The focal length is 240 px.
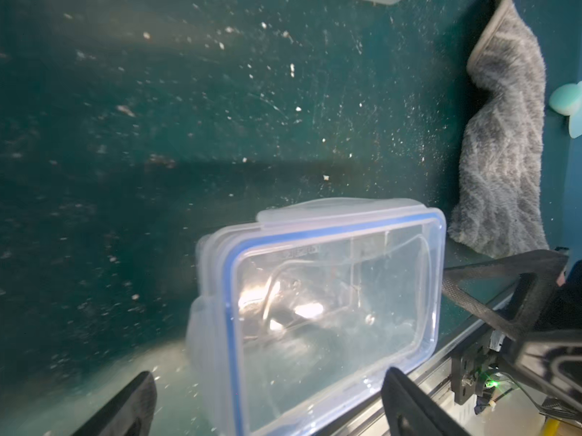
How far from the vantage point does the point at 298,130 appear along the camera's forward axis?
0.152 metres

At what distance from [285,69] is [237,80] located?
0.031 meters

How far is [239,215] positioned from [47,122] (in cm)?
8.6

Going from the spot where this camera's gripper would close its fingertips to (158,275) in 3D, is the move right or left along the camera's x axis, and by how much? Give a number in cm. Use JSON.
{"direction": "left", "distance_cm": 5.5}

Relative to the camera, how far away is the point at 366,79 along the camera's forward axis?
0.180m

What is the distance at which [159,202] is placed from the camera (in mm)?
110

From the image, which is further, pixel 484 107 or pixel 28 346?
pixel 484 107

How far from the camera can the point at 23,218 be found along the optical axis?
0.274 ft

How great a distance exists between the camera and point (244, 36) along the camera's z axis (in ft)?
0.425

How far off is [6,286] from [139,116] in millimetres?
81

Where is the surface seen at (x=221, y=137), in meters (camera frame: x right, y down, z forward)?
(-0.036, -0.038, 0.125)

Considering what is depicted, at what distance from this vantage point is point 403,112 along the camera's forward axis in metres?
0.206

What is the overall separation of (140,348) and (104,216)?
61 millimetres

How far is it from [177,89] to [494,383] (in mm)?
455

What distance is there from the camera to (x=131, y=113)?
10.2 centimetres

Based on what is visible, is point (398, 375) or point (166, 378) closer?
point (398, 375)

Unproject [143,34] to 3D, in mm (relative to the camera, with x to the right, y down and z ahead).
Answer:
(-63, -73, 104)

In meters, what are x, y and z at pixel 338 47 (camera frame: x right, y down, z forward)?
(0.028, -0.099, 0.164)

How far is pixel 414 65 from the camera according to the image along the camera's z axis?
0.209 metres

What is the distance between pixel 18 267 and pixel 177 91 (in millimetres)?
93

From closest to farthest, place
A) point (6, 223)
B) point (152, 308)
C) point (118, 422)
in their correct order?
point (118, 422) → point (6, 223) → point (152, 308)

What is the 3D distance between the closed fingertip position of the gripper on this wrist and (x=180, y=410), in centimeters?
7.1

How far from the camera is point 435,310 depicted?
150mm

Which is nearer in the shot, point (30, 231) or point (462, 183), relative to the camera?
point (30, 231)

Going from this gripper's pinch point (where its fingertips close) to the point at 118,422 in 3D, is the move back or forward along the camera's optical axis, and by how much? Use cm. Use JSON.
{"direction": "back", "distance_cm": 3.0}

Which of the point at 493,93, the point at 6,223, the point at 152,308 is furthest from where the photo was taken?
the point at 493,93

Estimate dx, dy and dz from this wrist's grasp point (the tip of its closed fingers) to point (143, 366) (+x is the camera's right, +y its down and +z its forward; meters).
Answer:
(-0.064, 0.011, 0.018)
